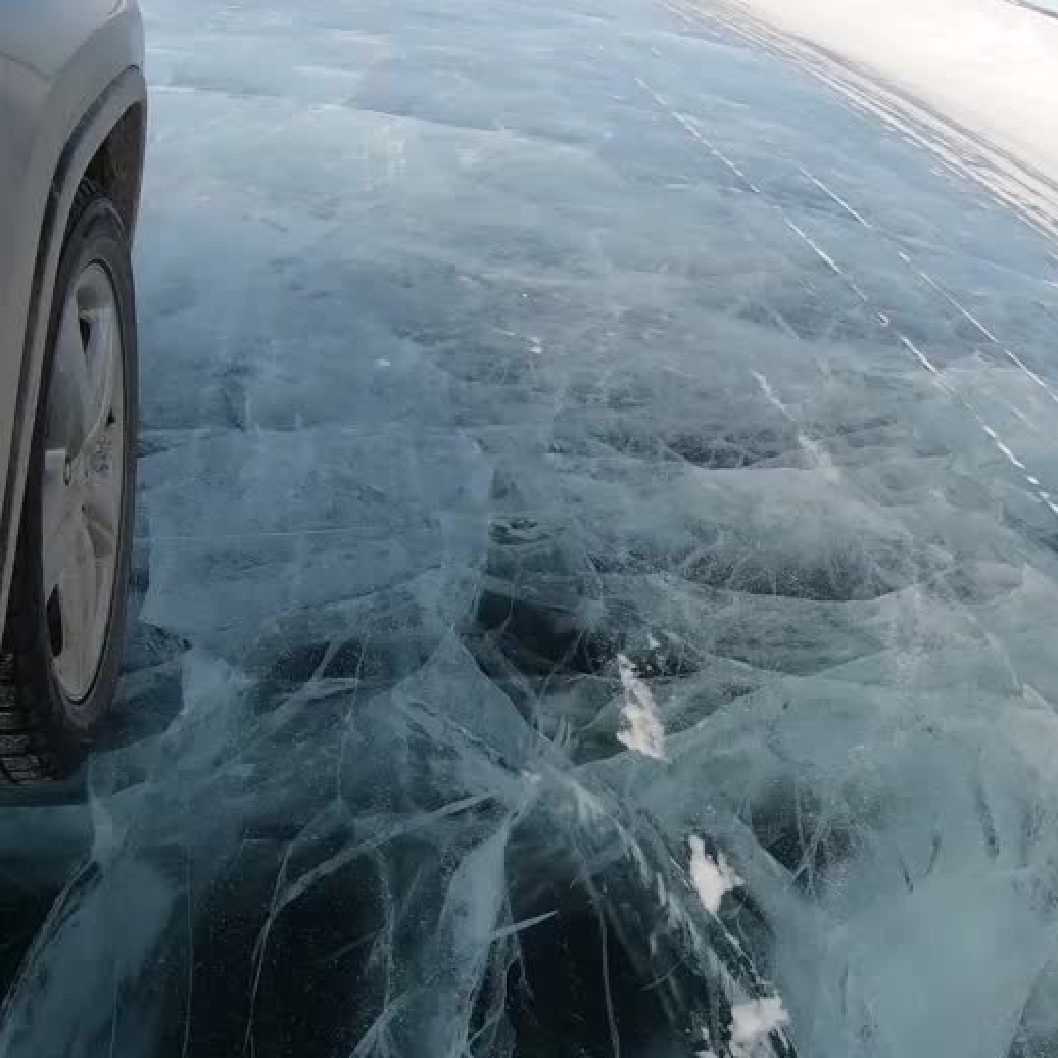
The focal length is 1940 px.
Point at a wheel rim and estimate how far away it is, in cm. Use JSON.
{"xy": [82, 478], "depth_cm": 221.6}
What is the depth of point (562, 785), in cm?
244.3
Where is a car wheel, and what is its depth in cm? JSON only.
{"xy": [74, 515], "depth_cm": 217.9}
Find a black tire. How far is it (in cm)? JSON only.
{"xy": [31, 646], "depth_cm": 201.3}
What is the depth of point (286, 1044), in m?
2.024
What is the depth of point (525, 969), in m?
2.176
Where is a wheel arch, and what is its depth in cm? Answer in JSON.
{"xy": [121, 180], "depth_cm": 238.8}
